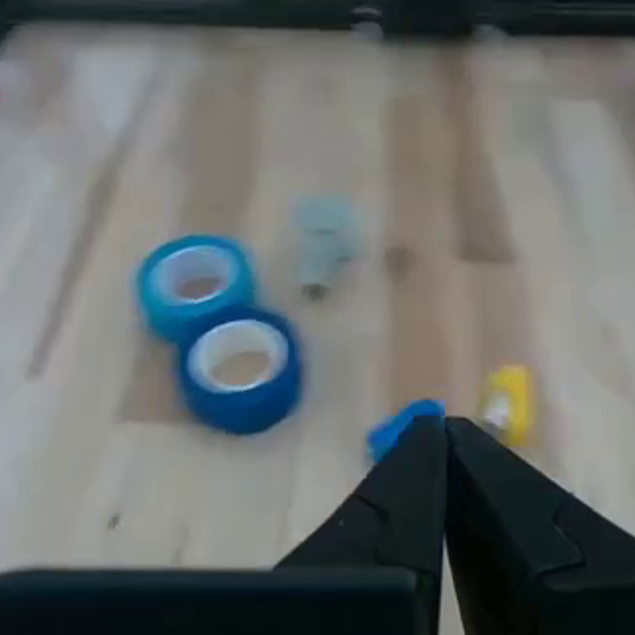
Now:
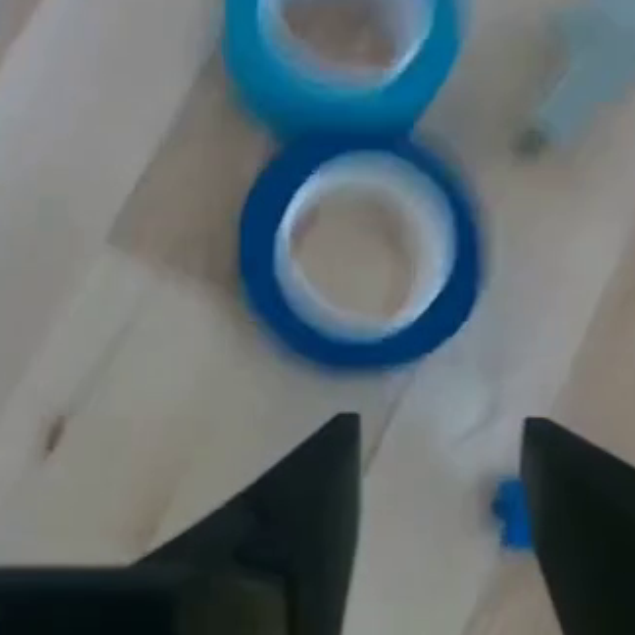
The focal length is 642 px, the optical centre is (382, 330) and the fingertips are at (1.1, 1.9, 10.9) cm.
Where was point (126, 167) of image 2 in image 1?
[114, 389]
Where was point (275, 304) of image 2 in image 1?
[203, 394]
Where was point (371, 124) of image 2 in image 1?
[224, 309]
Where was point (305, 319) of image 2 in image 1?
[222, 392]
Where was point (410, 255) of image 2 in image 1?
[264, 352]
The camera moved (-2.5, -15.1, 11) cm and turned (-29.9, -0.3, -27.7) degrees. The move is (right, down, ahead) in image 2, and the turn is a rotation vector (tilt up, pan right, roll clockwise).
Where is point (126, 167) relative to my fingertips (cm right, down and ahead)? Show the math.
In image 1: (114, 389)
Lens distortion: small
Corrected for the turn = (114, 389) rotated by (29.9, 0.3, 27.7) degrees = (170, -111)
Disparity in y = -111 − 167 = -278 px
Pixels from centre = -111 − 330 = -441 px
Depth = (focal length × move down − pixels from centre × move ahead) / disparity = (642 × (-15.1) − (-441) × 11) / (-278) = (-9694.2 − (-4851)) / (-278) = -4843.2 / (-278) = 17.4 cm
Right of the camera = (x − centre x) × depth / focal length = (126 − 382) × 17.4 / 642 = -6.9 cm
Down from the camera = (y − centre y) × depth / focal length = (167 − 330) × 17.4 / 642 = -4.4 cm
From the fingertips = (right, down, depth) − fingertips = (-6.9, -4.4, 17.4) − (1.1, 1.9, 10.9) = (-8.0, -6.3, 6.5) cm
Would closing now pinch that exact spot? no
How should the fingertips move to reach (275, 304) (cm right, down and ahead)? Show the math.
In image 1: (203, 394)
Lens distortion: small
Corrected for the turn = (203, 394) rotated by (29.9, 0.3, 27.7) degrees = (262, -52)
Disparity in y = -52 − 304 = -356 px
Pixels from centre = -52 − 330 = -382 px
Depth = (focal length × move down − pixels from centre × move ahead) / disparity = (642 × (-15.1) − (-382) × 11) / (-356) = (-9694.2 − (-4202)) / (-356) = -5492.2 / (-356) = 15.4 cm
Right of the camera = (x − centre x) × depth / focal length = (275 − 382) × 15.4 / 642 = -2.6 cm
Down from the camera = (y − centre y) × depth / focal length = (304 − 330) × 15.4 / 642 = -0.6 cm
From the fingertips = (right, down, depth) − fingertips = (-2.6, -0.6, 15.4) − (1.1, 1.9, 10.9) = (-3.7, -2.5, 4.5) cm
Would closing now pinch that exact spot? no
